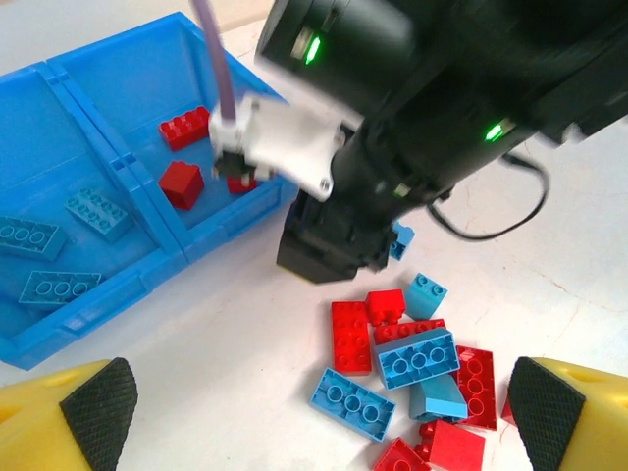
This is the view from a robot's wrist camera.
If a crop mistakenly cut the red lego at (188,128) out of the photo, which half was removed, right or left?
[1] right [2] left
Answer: 2
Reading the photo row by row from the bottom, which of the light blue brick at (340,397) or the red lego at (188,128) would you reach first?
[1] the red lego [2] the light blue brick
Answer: 2
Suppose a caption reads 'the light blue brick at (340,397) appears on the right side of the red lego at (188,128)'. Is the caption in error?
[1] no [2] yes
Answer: 1
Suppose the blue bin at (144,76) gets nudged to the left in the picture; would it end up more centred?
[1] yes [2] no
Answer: 2
